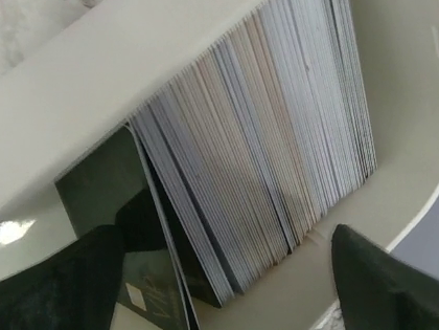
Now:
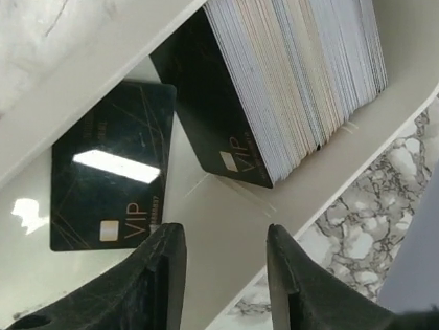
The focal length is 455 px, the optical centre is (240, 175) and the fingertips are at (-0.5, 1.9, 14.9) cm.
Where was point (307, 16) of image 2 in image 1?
[276, 102]
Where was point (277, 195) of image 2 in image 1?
[226, 315]
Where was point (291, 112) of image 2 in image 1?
[252, 216]
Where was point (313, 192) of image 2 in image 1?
[283, 303]
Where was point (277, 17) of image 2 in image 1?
[234, 110]
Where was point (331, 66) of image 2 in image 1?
[307, 159]
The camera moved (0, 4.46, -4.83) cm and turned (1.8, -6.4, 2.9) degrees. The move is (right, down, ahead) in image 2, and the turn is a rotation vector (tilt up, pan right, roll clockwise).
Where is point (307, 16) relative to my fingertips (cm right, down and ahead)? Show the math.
Match in image 1: (276, 102)
Lens distortion: small
Corrected for the turn = (276, 102) rotated by (-1.8, 6.4, -2.9) degrees = (324, 113)
Disparity in y = 113 - 16 = 97 px
Pixels from centre = 113 - 175 = -62 px
Depth = (focal length * move down - pixels from centre * move ahead) / disparity = (455 * 4.46 - (-62) * (-4.83)) / 97 = (2029.3 - 299.46) / 97 = 1729.84 / 97 = 17.8 cm
Right of the camera = (x - centre x) * depth / focal length = (307 - 240) * 17.8 / 455 = 2.6 cm
Down from the camera = (y - centre y) * depth / focal length = (16 - 175) * 17.8 / 455 = -6.2 cm
From the fingertips = (right, down, depth) - fingertips = (2.6, -6.2, 17.8) - (-0.5, 1.9, 14.9) = (3.1, -8.1, 2.9) cm
Would closing now pinch that exact spot? no
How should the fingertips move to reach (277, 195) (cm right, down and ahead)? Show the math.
Match in image 1: (226, 315)
Lens distortion: small
Corrected for the turn = (226, 315) rotated by (-1.8, 6.4, -2.9) degrees = (285, 331)
Disparity in y = 331 - 195 = 136 px
Pixels from centre = 331 - 175 = 156 px
Depth = (focal length * move down - pixels from centre * move ahead) / disparity = (455 * 4.46 - 156 * (-4.83)) / 136 = (2029.3 - (-753.48)) / 136 = 2782.78 / 136 = 20.5 cm
Right of the camera = (x - centre x) * depth / focal length = (277 - 240) * 20.5 / 455 = 1.7 cm
Down from the camera = (y - centre y) * depth / focal length = (195 - 175) * 20.5 / 455 = 0.9 cm
From the fingertips = (right, down, depth) - fingertips = (1.7, 0.9, 20.5) - (-0.5, 1.9, 14.9) = (2.2, -1.0, 5.6) cm
Would closing now pinch that exact spot? no
